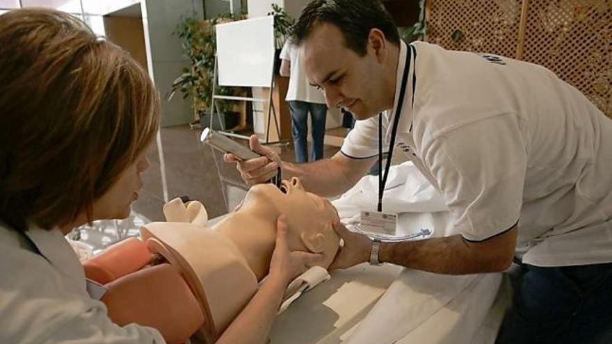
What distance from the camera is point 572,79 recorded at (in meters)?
3.04

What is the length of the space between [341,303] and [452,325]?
23cm

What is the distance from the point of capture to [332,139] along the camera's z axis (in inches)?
172

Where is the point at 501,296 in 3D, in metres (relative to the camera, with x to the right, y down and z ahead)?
(0.53, 0.33, 1.12)

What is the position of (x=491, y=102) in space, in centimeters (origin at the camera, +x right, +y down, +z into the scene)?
(37, -14, 84)

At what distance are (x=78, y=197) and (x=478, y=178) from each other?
687 millimetres

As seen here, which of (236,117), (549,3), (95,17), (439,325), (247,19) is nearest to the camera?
(439,325)

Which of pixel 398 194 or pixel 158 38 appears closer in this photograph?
pixel 398 194

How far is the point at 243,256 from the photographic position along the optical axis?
0.83 metres

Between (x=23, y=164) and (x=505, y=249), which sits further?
(x=505, y=249)

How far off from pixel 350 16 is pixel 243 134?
4550mm

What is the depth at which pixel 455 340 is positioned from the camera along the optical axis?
876 millimetres

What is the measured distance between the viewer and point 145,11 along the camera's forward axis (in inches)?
228

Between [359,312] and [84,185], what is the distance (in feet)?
2.06

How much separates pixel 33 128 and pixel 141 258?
0.43 m

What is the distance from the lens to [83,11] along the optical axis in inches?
266

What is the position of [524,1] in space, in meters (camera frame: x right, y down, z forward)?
(1.58, -1.23, 3.01)

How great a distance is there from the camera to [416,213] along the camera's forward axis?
1347 mm

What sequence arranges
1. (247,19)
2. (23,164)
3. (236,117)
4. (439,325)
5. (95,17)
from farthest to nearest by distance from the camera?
(95,17) → (236,117) → (247,19) → (439,325) → (23,164)

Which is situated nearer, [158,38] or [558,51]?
[558,51]

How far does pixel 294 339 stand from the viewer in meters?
0.80

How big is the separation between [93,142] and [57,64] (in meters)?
0.08

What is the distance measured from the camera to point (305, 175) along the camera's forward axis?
4.47ft
